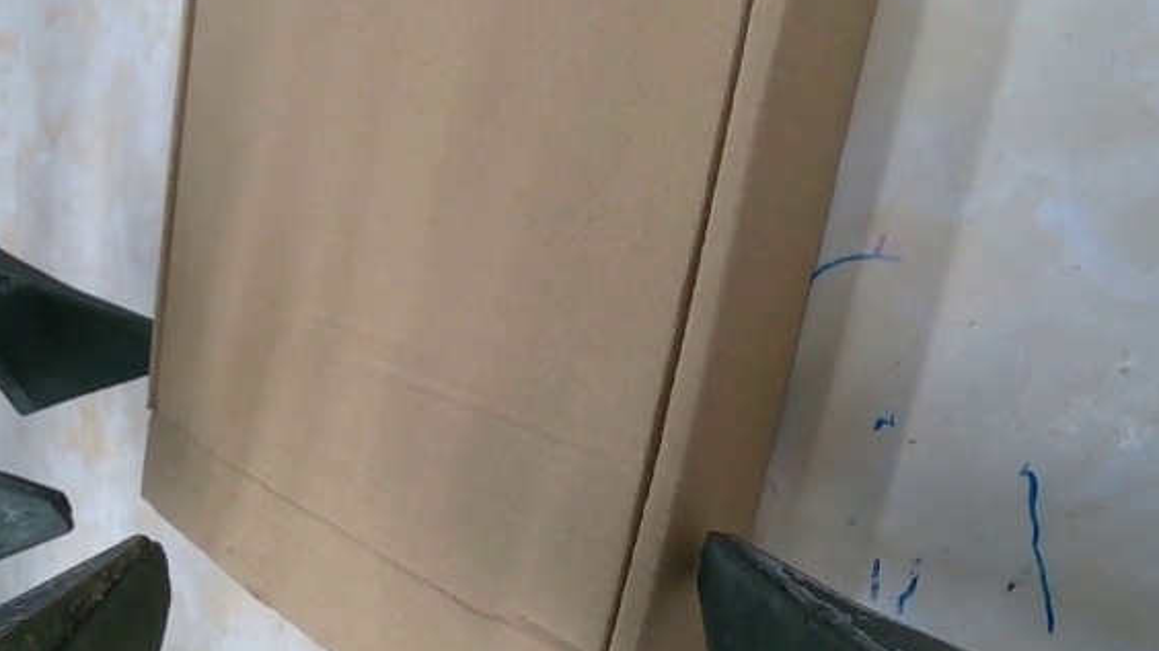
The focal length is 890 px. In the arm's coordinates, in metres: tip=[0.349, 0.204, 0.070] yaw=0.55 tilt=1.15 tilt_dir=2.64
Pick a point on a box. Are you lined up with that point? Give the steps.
Box: at (469, 348)
Going straight down, the gripper lands at: (519, 549)
Error right in the image ≈ -0.012 m
Error up in the image ≈ 0.038 m
Image right, in the arm's axes = (cos(yaw), sin(yaw)) = (cos(0.55), sin(0.55)) = (0.853, 0.523)
Image up, in the arm's axes = (-sin(yaw), cos(yaw)) = (-0.523, 0.853)
Move = error right * image right + error up * image up = -0.012 * (0.853, 0.523) + 0.038 * (-0.523, 0.853) = (-0.030, 0.026) m
Target = tip + move = (0.349, 0.204) + (-0.030, 0.026) = (0.319, 0.230) m
Length of the move = sqrt((-0.030)^2 + 0.026^2) = 0.040 m
Lined up (within 0.02 m)? 0.040 >= 0.02, so no
